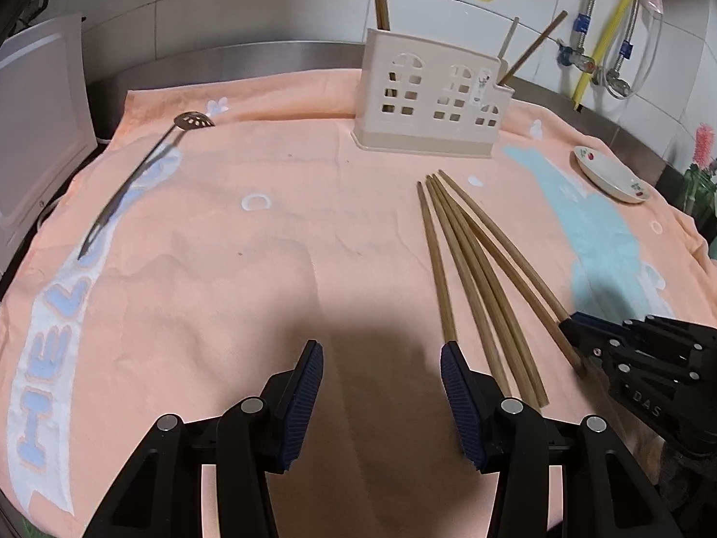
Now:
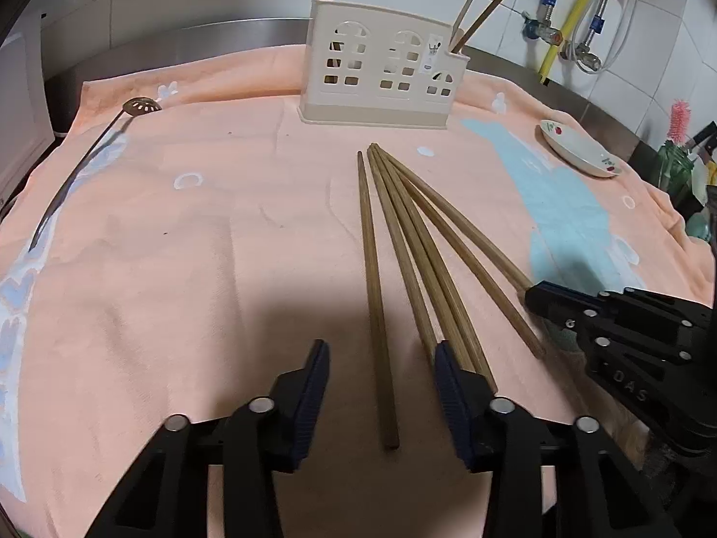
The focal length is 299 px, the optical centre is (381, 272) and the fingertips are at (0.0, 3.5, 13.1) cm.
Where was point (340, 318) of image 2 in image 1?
[419, 343]
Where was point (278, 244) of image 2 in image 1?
[357, 272]
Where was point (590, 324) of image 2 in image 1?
[614, 352]
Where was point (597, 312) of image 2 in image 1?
[620, 341]
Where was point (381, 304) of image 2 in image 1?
[454, 329]
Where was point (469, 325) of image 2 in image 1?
[526, 348]
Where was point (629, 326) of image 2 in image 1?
[648, 352]
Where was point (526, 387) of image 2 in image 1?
[571, 402]
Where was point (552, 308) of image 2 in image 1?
[583, 338]
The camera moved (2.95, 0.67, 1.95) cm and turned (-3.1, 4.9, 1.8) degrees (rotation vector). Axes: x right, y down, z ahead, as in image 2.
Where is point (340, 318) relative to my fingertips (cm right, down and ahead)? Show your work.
Match in image 1: (419, 343)
Lens distortion: small
Without the rotation = (419, 343) rotated by (3.1, -4.9, -1.8) degrees = (395, 325)
Shift in x = 395 - 340 = 55 px
Pixels from centre = 395 - 381 = 14 px
Depth = (focal length × move right - pixels from centre × move ahead) / shift = (299 × 2.95 - 14 × 1.95) / 55 = (882.05 - 27.3) / 55 = 854.75 / 55 = 15.5 cm
Right of the camera = (x - centre x) × depth / focal length = (340 - 381) × 15.5 / 299 = -2.1 cm
Down from the camera = (y - centre y) × depth / focal length = (318 - 272) × 15.5 / 299 = 2.4 cm
From the fingertips = (right, down, depth) - fingertips = (-2.1, 2.4, 15.5) - (0.0, 3.5, 13.1) = (-2.1, -1.1, 2.4) cm
Would closing now pinch that exact spot? no
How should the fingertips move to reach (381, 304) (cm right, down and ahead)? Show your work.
Match in image 1: (454, 329)
Lens distortion: small
Without the rotation = (454, 329) rotated by (3.1, -4.9, -1.8) degrees = (428, 310)
Shift in x = 428 - 381 = 47 px
Pixels from centre = 428 - 381 = 47 px
Depth = (focal length × move right - pixels from centre × move ahead) / shift = (299 × 2.95 - 47 × 1.95) / 47 = (882.05 - 91.65) / 47 = 790.4 / 47 = 16.8 cm
Right of the camera = (x - centre x) × depth / focal length = (381 - 381) × 16.8 / 299 = 0.0 cm
Down from the camera = (y - centre y) × depth / focal length = (304 - 272) × 16.8 / 299 = 1.8 cm
From the fingertips = (right, down, depth) - fingertips = (0.0, 1.8, 16.8) - (0.0, 3.5, 13.1) = (0.0, -1.7, 3.7) cm
Would closing now pinch that exact spot? no
